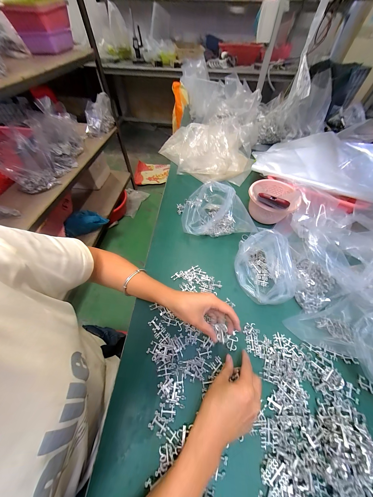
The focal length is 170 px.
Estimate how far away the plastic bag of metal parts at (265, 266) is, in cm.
37.3
